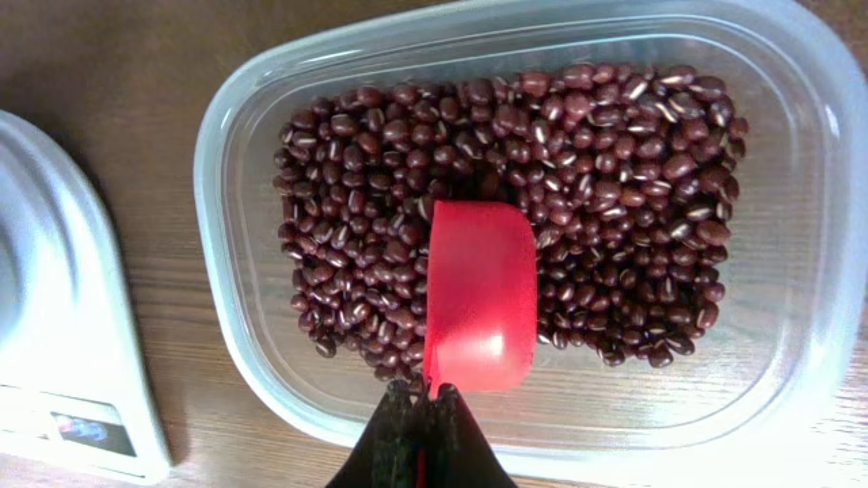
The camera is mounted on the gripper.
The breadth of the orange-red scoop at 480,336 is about 0.03 meters.
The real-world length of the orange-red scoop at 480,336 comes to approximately 0.05 meters.
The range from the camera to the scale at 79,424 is 0.26 meters.
